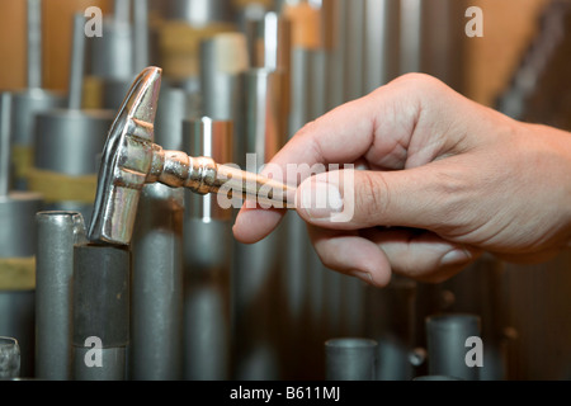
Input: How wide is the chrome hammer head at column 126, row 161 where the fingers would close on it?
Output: 1.8 centimetres
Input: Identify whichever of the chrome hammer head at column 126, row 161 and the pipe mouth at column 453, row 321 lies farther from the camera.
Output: the pipe mouth
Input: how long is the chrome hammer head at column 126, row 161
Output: 6.6 centimetres
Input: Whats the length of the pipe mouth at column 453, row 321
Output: 2.3 centimetres
